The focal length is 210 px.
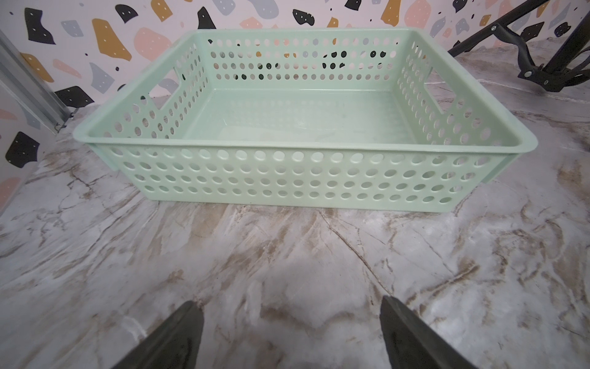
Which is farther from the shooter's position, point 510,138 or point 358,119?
point 358,119

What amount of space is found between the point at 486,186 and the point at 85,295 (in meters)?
0.38

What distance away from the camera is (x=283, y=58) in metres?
0.32

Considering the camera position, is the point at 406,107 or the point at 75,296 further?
the point at 406,107

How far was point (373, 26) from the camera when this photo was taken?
39.7 cm

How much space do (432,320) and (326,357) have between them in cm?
8.1

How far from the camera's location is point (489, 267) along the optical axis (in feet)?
0.56

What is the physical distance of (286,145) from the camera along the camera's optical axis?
14.4 centimetres

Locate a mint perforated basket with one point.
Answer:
(287, 178)

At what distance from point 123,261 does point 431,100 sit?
13.65 inches

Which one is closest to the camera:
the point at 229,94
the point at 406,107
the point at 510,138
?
the point at 510,138

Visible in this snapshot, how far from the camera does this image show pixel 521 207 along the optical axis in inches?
8.06

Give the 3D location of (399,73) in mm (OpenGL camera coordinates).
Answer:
(162, 166, -310)

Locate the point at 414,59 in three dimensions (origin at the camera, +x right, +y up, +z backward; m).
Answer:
(0.162, 0.163, -0.273)

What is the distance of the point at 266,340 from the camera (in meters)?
0.14

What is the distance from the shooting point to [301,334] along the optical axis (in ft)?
0.47

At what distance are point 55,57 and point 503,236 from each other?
1.975 ft

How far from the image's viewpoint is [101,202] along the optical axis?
0.709 ft
